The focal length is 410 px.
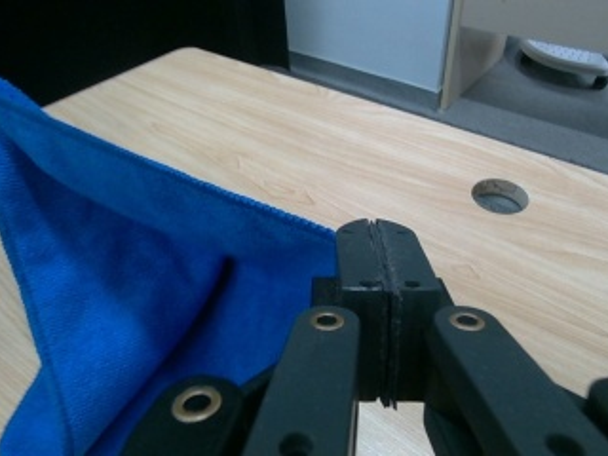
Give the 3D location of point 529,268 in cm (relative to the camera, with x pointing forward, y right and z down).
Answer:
(30.3, 17.2, 3.1)

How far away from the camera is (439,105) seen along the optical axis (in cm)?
158.0

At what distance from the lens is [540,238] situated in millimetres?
323

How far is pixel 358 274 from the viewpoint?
83 mm

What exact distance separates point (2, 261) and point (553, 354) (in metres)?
0.43

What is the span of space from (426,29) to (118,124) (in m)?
1.29

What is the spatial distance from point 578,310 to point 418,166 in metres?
0.19

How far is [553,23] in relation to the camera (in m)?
1.21

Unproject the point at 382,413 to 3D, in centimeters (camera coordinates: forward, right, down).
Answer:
(24.1, 4.7, 11.0)

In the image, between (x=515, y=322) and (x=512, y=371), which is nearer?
(x=512, y=371)

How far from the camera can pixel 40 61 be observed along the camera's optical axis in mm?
1276

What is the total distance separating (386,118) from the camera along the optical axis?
473 millimetres

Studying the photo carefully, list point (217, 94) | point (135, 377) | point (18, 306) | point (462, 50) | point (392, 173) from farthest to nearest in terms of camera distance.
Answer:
point (462, 50) > point (217, 94) > point (392, 173) > point (18, 306) > point (135, 377)

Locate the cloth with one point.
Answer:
(133, 285)

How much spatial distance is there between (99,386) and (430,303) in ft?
0.74

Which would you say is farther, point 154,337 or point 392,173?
point 392,173

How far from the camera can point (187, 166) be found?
1.445ft

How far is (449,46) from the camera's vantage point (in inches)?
56.50
